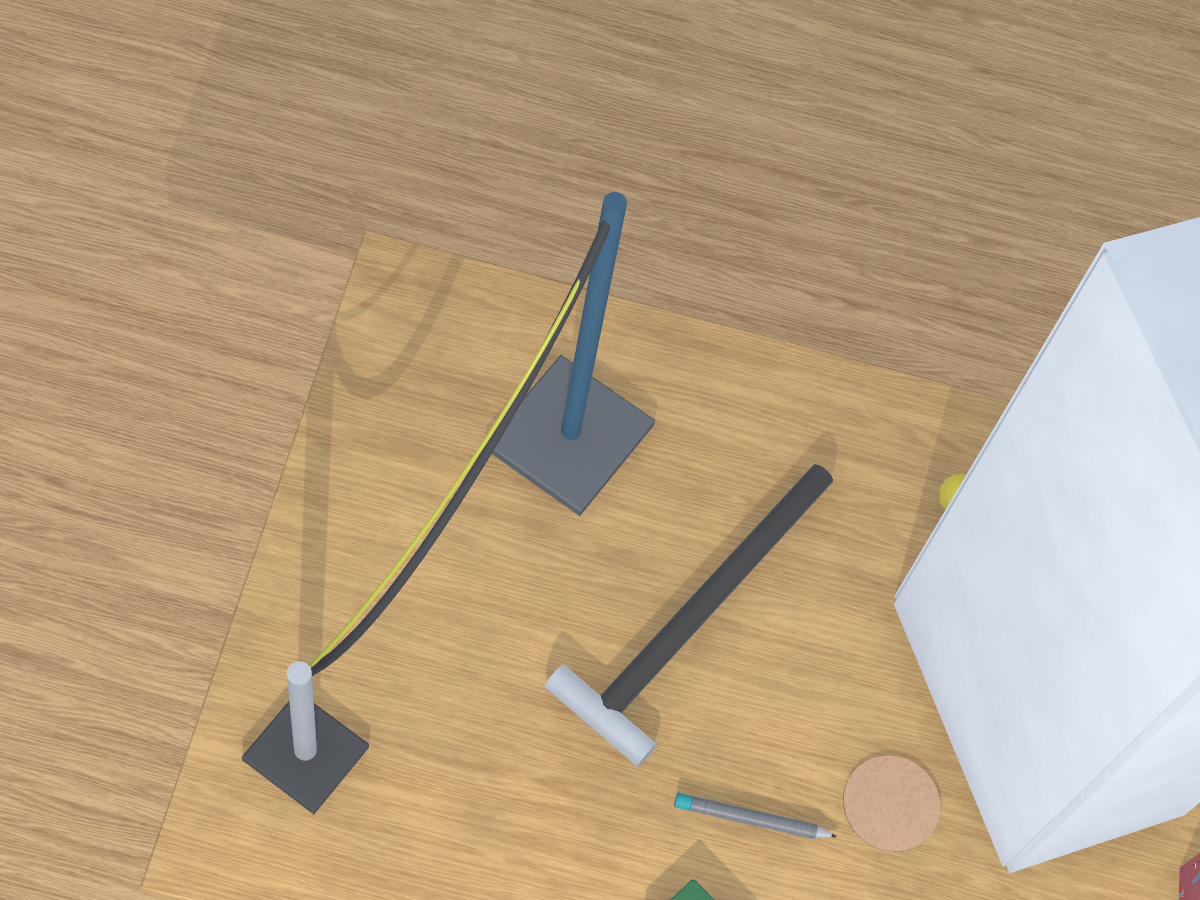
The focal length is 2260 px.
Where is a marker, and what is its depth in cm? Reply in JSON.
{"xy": [750, 817], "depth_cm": 199.1}
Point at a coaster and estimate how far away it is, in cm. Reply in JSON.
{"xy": [891, 803], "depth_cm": 201.7}
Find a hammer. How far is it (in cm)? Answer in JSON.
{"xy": [681, 627], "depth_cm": 204.6}
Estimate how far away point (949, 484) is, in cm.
212.1
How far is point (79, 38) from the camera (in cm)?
328.4
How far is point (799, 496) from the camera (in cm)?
211.1
